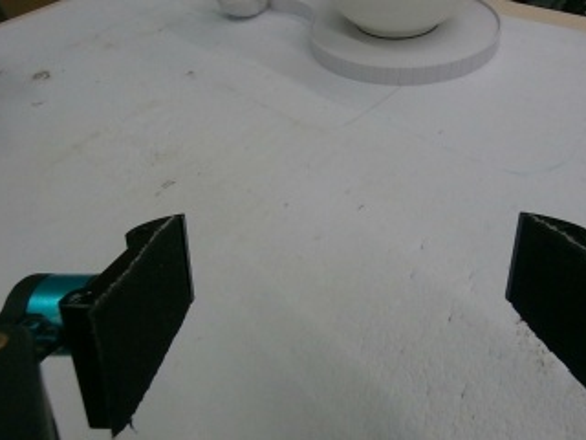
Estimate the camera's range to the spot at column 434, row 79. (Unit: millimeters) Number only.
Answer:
305
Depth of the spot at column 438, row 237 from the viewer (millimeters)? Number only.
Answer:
211
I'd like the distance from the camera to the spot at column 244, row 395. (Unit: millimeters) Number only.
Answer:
168
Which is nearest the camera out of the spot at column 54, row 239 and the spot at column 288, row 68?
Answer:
spot at column 54, row 239
